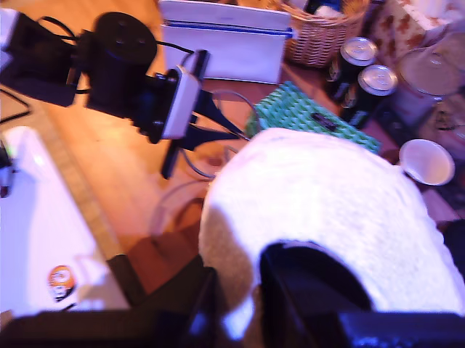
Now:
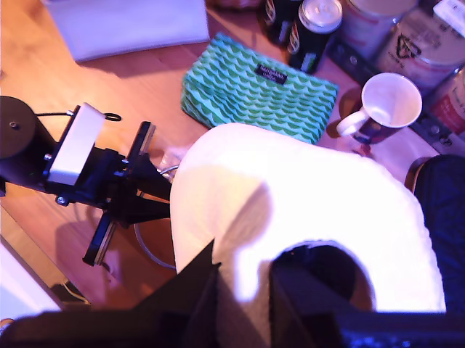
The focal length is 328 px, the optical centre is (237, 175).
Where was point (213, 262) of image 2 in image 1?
on the gripper
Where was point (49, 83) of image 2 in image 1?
hidden
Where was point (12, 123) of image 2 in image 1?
moved
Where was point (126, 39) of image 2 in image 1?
[213, 70]
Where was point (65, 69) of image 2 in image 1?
hidden
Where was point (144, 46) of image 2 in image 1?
[225, 78]
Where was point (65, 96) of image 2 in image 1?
hidden
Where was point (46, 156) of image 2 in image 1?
moved
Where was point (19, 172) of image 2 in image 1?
moved
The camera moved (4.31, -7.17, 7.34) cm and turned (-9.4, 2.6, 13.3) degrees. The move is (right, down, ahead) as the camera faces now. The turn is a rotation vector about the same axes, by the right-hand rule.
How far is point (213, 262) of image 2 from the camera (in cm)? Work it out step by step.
In image 1: it moves with the camera, so can't triangulate
Depth by eye ≈ 10.2 cm
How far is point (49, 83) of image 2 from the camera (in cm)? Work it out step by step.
In image 1: hidden, so can't triangulate
Depth by eye ≈ 52.7 cm
